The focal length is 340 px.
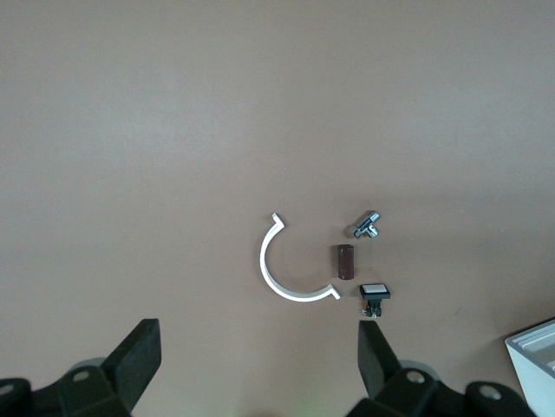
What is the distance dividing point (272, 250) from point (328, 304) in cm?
15.3

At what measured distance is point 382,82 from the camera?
1.931ft

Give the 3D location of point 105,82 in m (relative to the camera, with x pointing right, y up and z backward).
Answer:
(-0.306, 0.226, -0.584)

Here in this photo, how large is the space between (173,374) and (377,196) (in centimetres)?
53.8

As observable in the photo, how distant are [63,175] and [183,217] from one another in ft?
0.75

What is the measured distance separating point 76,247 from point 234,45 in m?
0.47

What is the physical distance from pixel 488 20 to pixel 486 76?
0.09 metres

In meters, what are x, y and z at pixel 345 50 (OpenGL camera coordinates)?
(0.113, 0.279, -0.580)

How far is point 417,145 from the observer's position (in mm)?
607

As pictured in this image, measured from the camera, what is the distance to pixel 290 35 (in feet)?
1.89

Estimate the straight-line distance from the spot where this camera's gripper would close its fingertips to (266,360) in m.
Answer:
0.56

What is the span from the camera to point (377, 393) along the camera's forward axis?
9.0cm

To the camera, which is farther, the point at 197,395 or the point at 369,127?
the point at 197,395

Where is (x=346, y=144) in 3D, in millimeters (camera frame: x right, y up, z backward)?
(119, 122, -606)

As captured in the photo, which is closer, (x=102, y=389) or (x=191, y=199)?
(x=102, y=389)

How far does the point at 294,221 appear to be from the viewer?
0.63 meters

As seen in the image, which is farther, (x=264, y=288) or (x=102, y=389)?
(x=264, y=288)

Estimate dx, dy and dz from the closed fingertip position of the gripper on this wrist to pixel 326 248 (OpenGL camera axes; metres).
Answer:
(0.098, -0.007, -0.473)

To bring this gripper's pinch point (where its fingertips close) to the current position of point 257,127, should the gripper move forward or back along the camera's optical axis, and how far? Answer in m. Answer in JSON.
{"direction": "forward", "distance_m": 0.435}

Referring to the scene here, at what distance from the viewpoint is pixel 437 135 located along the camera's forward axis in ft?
1.98

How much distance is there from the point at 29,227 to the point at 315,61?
1.992 ft

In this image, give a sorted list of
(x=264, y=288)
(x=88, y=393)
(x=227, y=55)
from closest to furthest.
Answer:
(x=88, y=393)
(x=227, y=55)
(x=264, y=288)

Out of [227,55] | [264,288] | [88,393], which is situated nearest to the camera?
[88,393]

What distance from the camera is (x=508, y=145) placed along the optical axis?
23.96 inches

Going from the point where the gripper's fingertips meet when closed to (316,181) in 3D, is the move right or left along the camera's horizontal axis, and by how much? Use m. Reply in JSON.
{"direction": "right", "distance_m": 0.077}

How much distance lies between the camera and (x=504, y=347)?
67.4 centimetres

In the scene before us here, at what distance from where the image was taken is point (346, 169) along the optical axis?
24.14 inches
